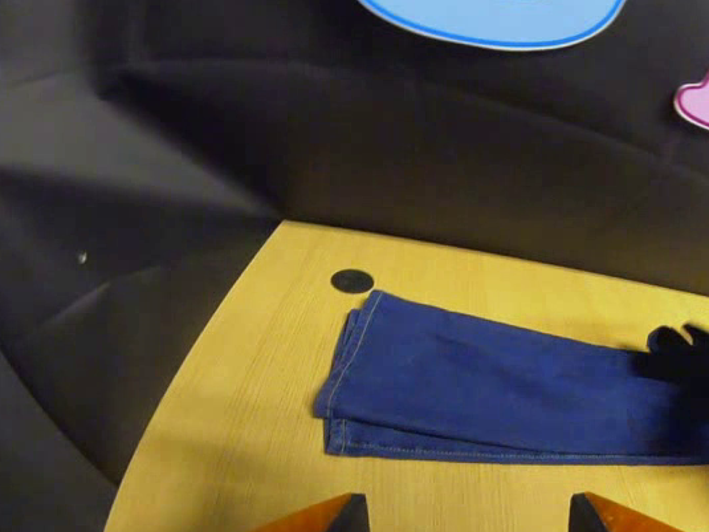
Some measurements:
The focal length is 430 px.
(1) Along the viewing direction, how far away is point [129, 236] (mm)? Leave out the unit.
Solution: 558
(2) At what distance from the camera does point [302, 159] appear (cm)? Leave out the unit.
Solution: 56.7
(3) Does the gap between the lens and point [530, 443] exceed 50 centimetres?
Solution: no
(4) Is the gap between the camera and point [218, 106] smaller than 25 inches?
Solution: yes
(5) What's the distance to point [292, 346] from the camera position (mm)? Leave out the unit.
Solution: 460
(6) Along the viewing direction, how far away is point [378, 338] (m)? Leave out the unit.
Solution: 0.464
